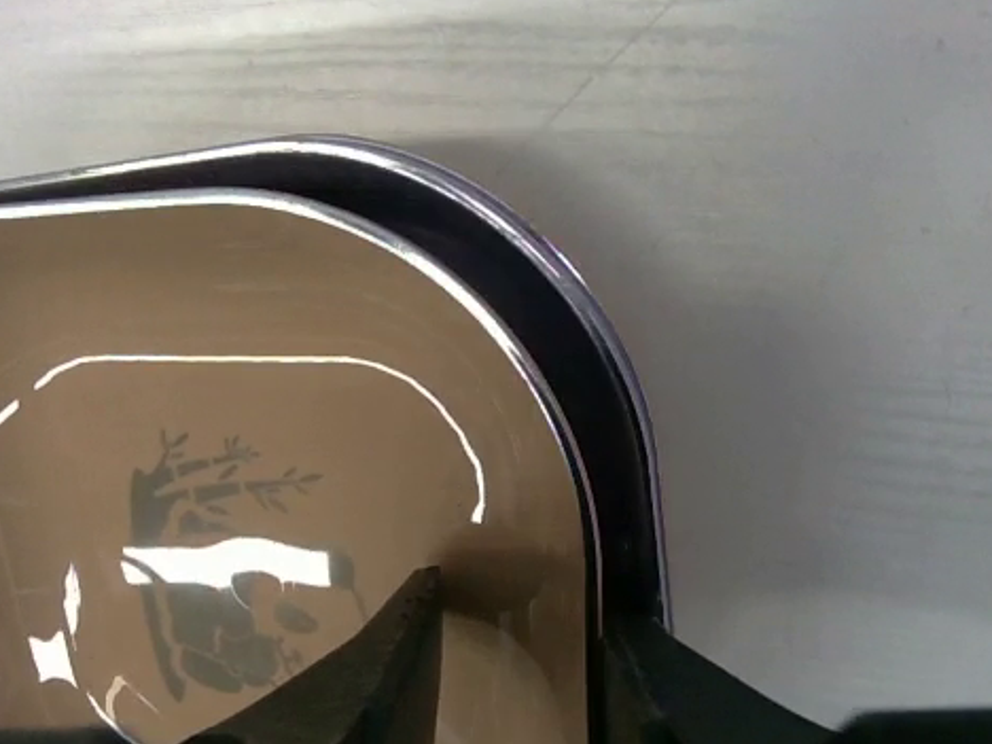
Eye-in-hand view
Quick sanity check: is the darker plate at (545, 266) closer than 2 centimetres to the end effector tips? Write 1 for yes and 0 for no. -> 0
